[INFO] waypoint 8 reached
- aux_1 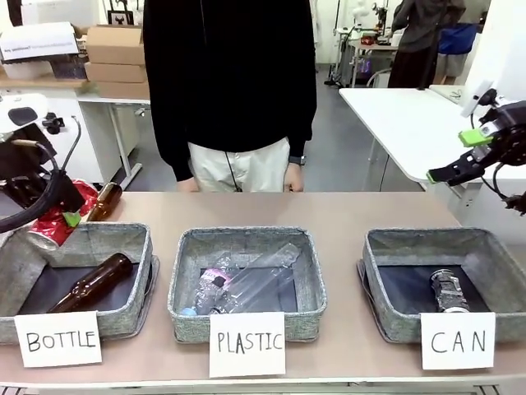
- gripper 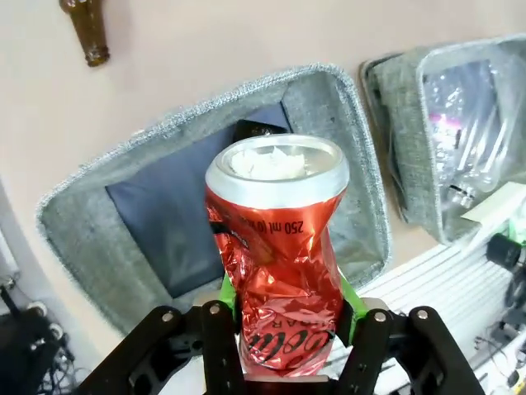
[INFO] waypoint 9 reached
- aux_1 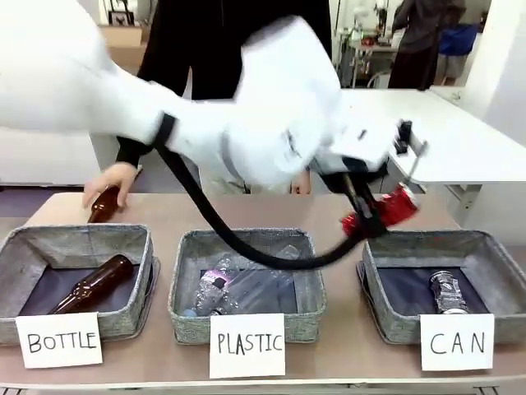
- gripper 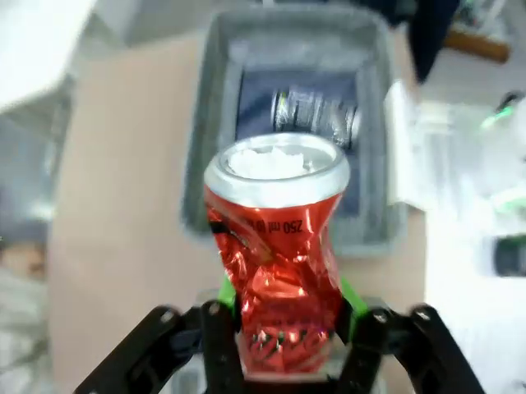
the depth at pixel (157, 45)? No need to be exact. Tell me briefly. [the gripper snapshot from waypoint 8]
The depth at pixel (157, 45) is 0.29 metres.
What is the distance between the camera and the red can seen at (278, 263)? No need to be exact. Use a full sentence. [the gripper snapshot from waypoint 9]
From the lens, the red can seen at (278, 263) is about 0.10 metres away.
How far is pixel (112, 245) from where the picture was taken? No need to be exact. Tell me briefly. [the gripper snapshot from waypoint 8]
The camera sees pixel (112, 245) at a depth of 0.30 metres.
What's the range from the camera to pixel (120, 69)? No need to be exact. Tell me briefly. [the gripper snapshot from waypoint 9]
Pixel (120, 69) sits 0.46 metres from the camera.
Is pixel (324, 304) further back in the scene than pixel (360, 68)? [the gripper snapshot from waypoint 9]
No.
